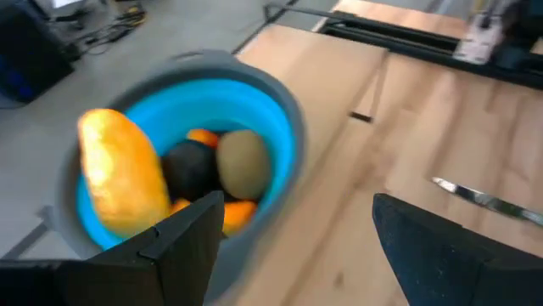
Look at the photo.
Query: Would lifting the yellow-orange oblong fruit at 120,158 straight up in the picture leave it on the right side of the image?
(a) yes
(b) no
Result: b
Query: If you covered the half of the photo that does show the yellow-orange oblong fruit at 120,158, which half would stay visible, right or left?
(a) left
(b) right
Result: b
